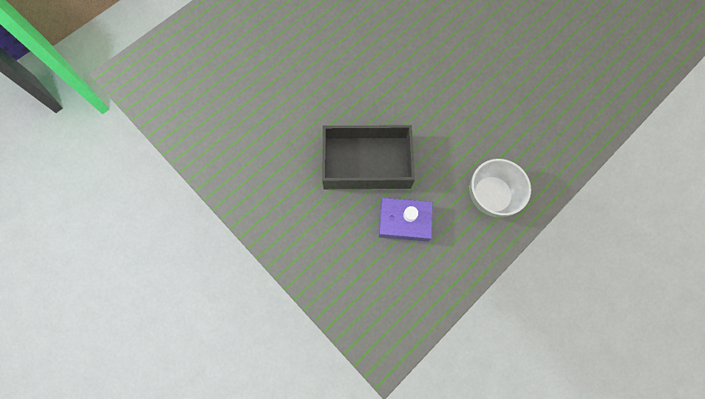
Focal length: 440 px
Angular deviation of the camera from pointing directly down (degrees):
16
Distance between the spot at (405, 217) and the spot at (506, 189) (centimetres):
19.1
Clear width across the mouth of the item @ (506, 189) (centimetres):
8.9
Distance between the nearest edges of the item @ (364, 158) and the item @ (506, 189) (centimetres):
9.2
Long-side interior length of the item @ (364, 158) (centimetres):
14.2
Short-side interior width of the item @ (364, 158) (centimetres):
8.9
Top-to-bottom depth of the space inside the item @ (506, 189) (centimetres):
4.2
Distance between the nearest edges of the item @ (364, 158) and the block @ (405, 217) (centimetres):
2.4
